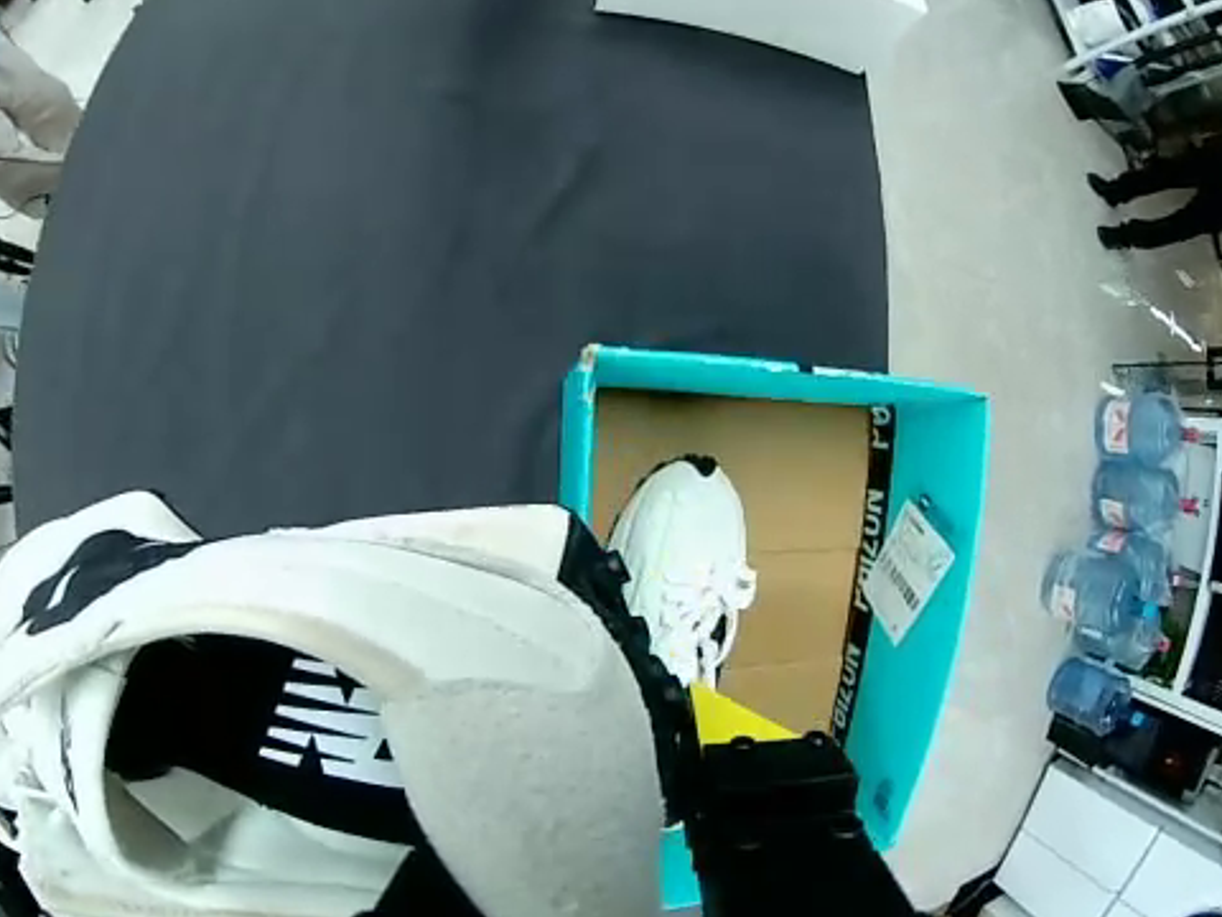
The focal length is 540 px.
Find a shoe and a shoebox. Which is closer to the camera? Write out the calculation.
Shoe: at (678, 531), depth ≈ 37.6 cm
Shoebox: at (854, 467), depth ≈ 47.1 cm
Comparison: 37.6 < 47.1
Closer: shoe
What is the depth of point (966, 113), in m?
1.37
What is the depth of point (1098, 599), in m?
1.38
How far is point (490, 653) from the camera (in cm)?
7.1
